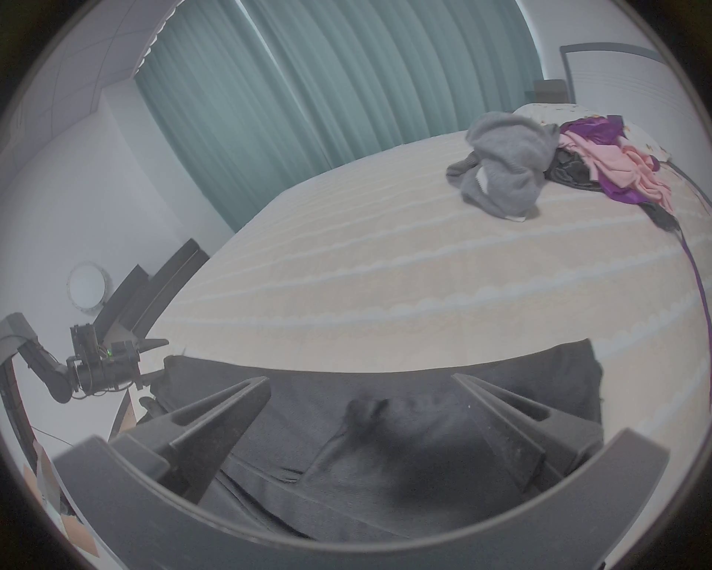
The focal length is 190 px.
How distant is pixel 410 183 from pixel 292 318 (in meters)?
0.391

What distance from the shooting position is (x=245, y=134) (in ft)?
4.126

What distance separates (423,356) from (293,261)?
0.291 metres

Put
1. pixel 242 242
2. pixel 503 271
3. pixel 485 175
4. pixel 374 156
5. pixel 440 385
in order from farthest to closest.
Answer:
pixel 374 156, pixel 242 242, pixel 485 175, pixel 503 271, pixel 440 385

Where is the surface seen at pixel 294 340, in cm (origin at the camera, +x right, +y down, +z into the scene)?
(-7.0, 6.3, 21.2)

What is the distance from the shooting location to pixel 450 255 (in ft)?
0.677

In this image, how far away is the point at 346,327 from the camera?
19.7 cm

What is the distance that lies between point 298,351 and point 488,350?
18.2 centimetres

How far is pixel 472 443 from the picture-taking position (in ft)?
0.264

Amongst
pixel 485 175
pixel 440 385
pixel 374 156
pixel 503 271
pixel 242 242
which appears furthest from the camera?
pixel 374 156

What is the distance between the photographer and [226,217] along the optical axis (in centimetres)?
205.9

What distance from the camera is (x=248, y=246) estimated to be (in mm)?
590

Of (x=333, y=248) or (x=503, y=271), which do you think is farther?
(x=333, y=248)

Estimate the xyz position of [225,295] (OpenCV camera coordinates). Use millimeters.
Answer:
(-304, 23, 394)

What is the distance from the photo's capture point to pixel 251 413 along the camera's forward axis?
6.8cm

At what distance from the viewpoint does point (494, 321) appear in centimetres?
13.6

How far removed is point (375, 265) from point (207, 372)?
0.292m

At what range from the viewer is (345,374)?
15.6cm

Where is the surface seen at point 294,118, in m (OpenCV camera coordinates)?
(-0.460, -1.256, 1.119)

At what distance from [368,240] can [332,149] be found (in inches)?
53.88

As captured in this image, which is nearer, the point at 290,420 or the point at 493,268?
the point at 290,420
